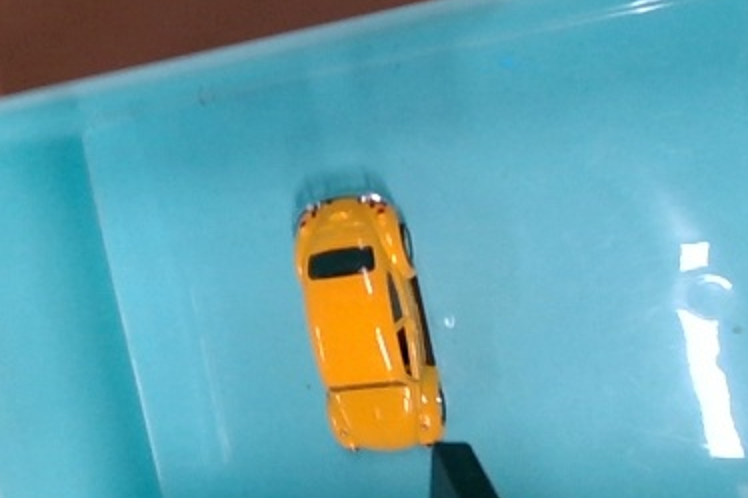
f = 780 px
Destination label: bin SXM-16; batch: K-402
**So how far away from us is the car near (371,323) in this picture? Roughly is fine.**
It's about 298 millimetres away.

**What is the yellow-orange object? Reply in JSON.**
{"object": "toy car"}

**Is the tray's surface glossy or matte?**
It is glossy, with bright white reflections on the right side.

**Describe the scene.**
A small yellow-orange toy car sits in a shiny turquoise plastic tray or bin, seen from above. Bright light reflects off the tray on the right, and a dark gripper tip shows at the bottom edge. A reddish-brown surface is visible beyond the tray at the top left.

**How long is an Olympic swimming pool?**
An Olympic swimming pool is 50 meters long.

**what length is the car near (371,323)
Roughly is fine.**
103 millimetres, roughly.

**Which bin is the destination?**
The destination is bin SXM-16.

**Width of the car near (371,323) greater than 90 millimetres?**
no

